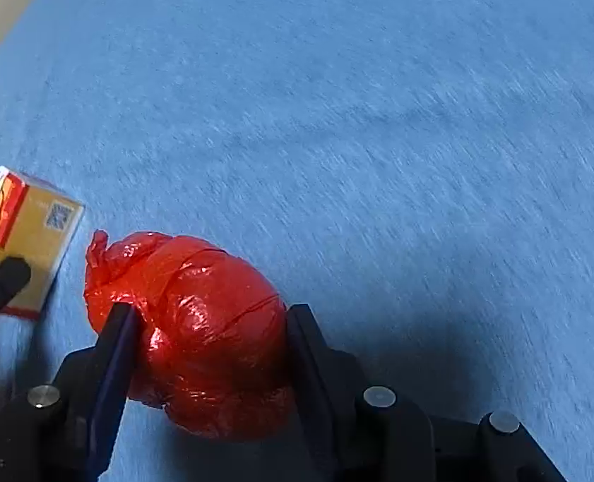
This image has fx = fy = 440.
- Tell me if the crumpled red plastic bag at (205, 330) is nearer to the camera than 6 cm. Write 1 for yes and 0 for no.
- 0
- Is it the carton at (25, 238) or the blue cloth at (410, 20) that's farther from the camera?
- The carton
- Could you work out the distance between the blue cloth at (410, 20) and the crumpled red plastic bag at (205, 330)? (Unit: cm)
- Around 13.8 cm
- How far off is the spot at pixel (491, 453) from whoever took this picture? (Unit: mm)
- Around 66 mm
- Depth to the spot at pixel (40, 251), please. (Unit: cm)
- Around 21.6 cm
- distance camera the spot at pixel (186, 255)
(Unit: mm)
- Around 106 mm
